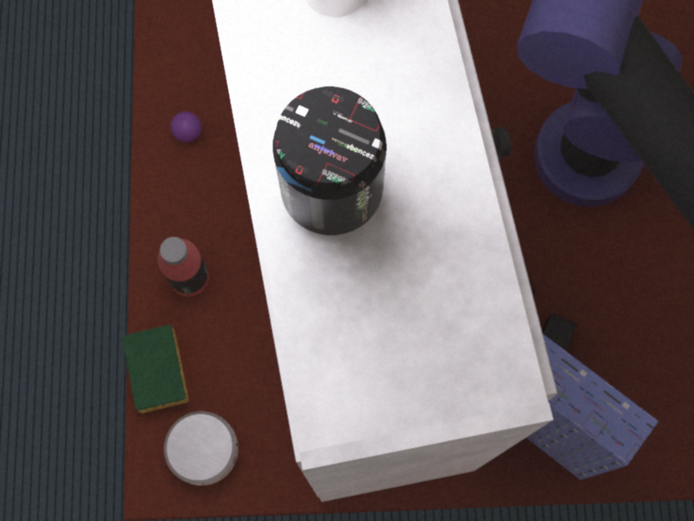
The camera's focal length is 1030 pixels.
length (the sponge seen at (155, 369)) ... 0.10 m.
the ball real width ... 0.04 m.
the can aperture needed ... 0.09 m.
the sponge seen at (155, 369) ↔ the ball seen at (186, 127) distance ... 0.31 m.
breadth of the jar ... 0.08 m.
